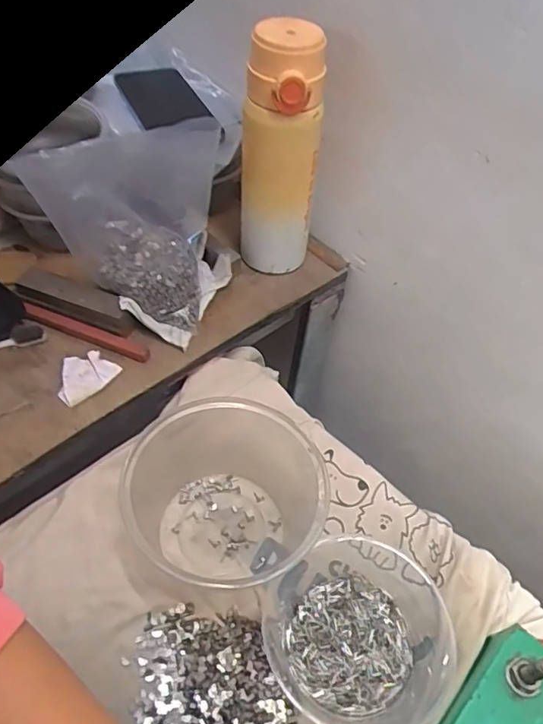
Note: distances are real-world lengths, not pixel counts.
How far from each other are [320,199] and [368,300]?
0.425 ft

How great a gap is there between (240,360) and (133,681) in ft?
0.945

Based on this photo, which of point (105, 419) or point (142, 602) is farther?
point (105, 419)

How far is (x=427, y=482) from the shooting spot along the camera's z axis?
0.679 m

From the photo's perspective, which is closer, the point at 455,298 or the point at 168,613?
the point at 168,613

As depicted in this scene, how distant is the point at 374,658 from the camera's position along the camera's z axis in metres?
0.369

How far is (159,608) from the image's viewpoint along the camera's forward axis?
38.5 centimetres

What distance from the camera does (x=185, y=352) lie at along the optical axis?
19.49 inches

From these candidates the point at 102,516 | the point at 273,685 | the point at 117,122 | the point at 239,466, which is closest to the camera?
the point at 273,685

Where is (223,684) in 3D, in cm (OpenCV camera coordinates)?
(-3.1, 21.0, 35.1)

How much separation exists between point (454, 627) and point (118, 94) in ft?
1.954

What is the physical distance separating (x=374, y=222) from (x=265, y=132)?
16.7cm

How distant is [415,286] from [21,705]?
0.471 meters

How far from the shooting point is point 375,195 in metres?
0.530

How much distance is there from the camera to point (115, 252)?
0.522 m

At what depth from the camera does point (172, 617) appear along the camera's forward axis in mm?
380

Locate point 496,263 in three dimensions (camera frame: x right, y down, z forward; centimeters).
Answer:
(20.5, -9.0, 49.0)

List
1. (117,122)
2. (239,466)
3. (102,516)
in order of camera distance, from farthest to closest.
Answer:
(117,122)
(239,466)
(102,516)

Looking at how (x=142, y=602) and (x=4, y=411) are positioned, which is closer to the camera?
(x=142, y=602)

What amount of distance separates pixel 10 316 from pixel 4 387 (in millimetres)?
75

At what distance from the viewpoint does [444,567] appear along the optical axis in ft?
1.372

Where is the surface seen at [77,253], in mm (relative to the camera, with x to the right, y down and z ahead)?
(-176, -99, 488)

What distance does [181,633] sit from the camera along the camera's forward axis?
0.373 metres
